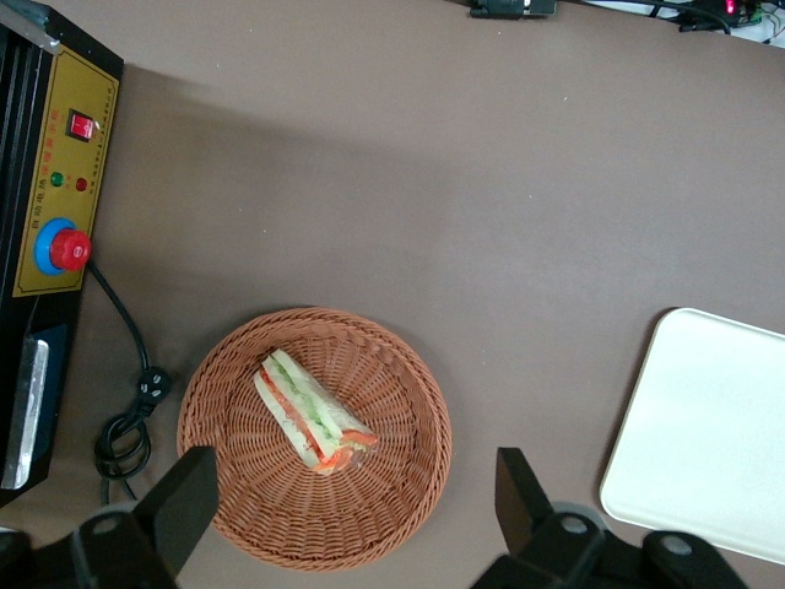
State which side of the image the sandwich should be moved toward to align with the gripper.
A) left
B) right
B
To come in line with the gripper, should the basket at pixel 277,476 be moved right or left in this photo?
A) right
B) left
A
